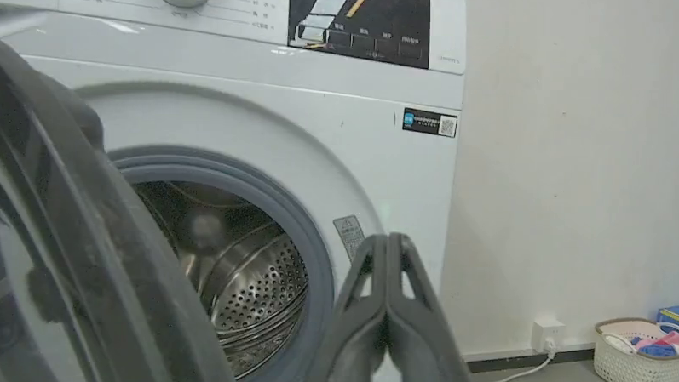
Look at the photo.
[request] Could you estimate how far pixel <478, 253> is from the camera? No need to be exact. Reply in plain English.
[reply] The depth is 1117 mm.
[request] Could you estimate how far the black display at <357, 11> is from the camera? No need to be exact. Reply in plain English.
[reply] The depth is 437 mm.
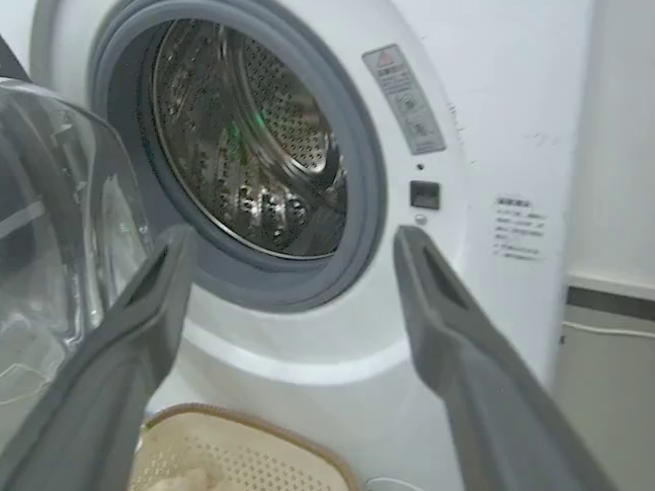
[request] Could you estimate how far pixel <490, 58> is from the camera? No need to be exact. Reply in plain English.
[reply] The depth is 287 mm.
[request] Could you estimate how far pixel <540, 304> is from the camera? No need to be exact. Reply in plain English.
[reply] The depth is 357 mm.
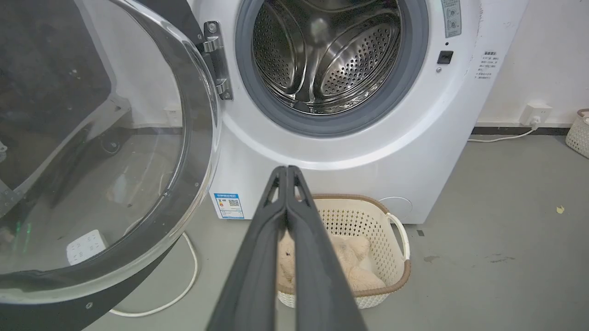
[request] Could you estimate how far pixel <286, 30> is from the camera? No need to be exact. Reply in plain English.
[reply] The depth is 668 mm.
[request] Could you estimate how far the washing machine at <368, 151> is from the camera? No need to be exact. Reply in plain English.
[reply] The depth is 515 mm.
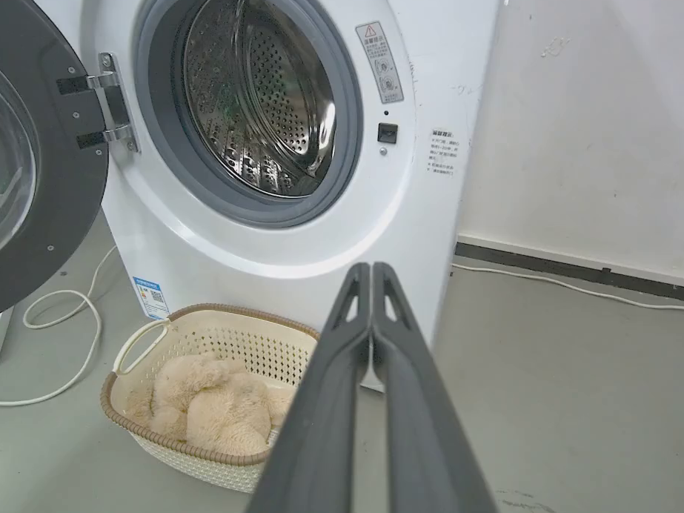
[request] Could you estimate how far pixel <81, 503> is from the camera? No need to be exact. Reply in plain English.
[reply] The depth is 531 mm.
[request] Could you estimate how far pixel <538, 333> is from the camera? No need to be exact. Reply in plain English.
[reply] The depth is 800 mm.
